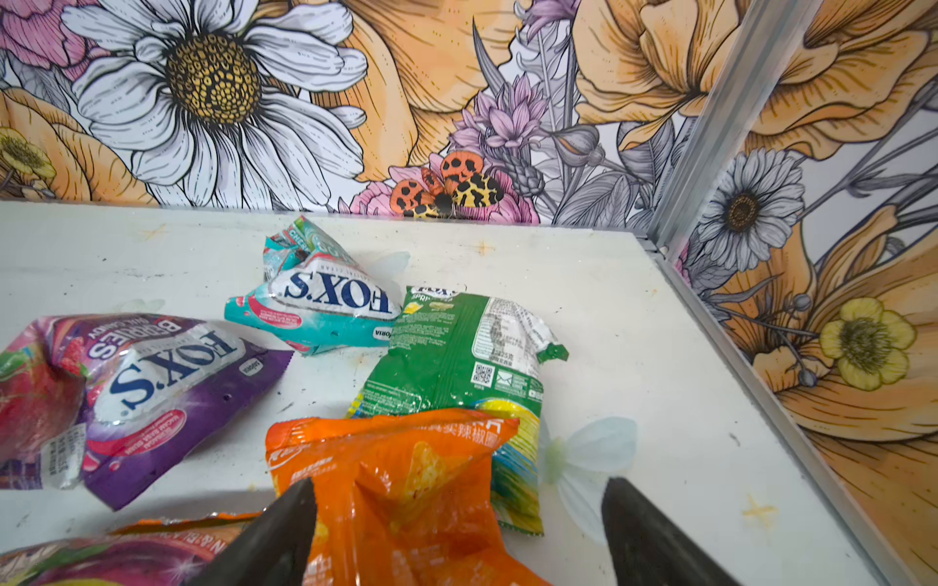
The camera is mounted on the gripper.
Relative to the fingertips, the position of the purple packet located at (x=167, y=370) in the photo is higher.
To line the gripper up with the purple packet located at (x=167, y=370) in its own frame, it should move 15.9 cm to the left and 2.1 cm down.
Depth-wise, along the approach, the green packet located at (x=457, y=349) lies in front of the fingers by 10.4 cm.
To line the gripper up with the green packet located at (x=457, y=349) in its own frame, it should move 0.1 cm to the right and 2.1 cm down.
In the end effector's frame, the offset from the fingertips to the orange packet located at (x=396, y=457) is 2.4 cm to the left, 2.2 cm down and 3.2 cm forward.
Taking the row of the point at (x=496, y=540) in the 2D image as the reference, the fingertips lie above it.
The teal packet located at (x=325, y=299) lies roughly 16.8 cm from the fingertips.
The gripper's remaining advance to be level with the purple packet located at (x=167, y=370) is 8.8 cm.
